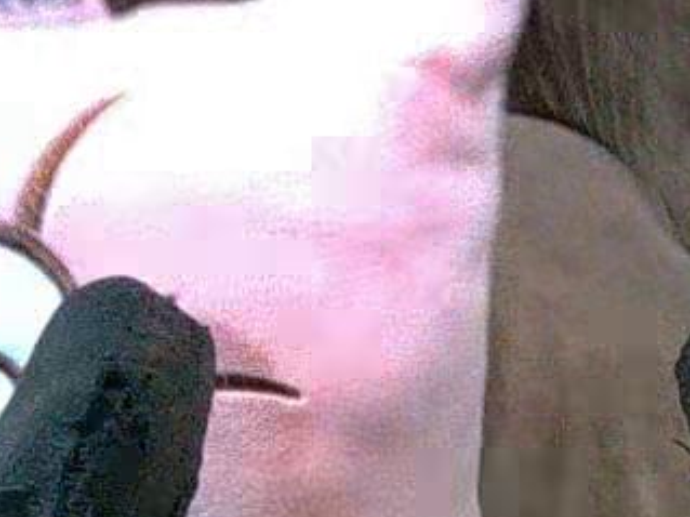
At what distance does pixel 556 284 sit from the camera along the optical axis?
417 mm

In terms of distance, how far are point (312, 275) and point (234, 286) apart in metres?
0.014

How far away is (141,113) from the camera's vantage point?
0.156 meters

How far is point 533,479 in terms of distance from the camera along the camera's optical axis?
33.7 cm

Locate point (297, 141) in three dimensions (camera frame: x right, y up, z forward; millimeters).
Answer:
(-9, 21, 160)

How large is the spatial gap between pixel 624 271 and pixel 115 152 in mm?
317

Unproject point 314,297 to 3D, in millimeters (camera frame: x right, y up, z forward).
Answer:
(-6, -7, 154)

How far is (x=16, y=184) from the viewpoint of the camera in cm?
15.5

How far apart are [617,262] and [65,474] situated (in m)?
0.390

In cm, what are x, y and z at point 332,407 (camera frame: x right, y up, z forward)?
(-0.2, -2.6, 15.3)

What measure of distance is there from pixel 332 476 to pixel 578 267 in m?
0.294

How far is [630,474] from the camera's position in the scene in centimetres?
33.0

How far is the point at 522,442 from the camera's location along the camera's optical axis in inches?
13.77

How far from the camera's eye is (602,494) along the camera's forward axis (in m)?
0.326

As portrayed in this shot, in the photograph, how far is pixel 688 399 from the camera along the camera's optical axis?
10.0cm

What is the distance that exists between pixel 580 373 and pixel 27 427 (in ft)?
1.074

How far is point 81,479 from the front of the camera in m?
0.066

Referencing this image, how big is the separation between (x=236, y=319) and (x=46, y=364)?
0.244 ft
